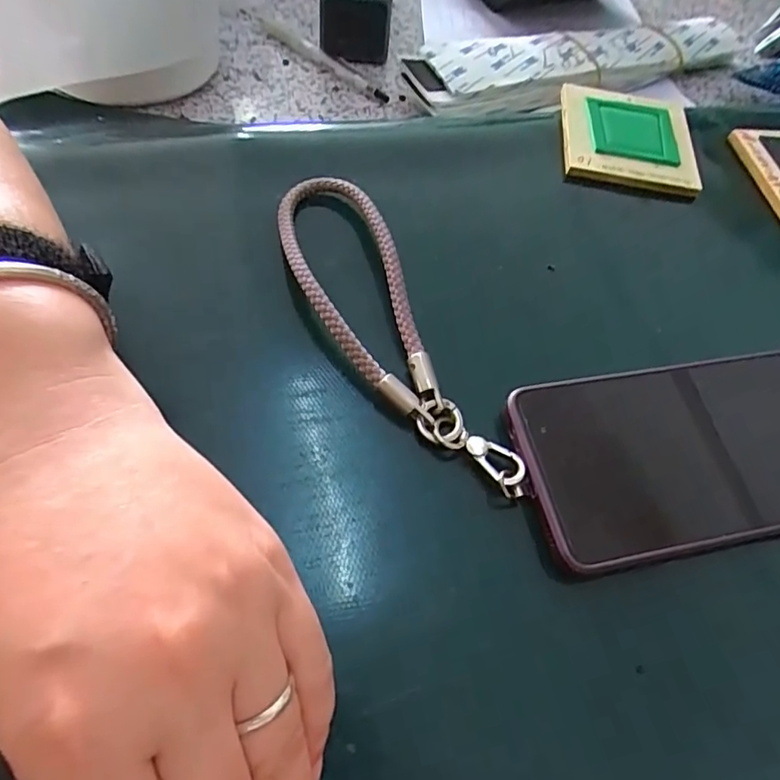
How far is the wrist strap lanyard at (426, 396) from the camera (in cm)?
25.5
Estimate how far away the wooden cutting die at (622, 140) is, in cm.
34.6
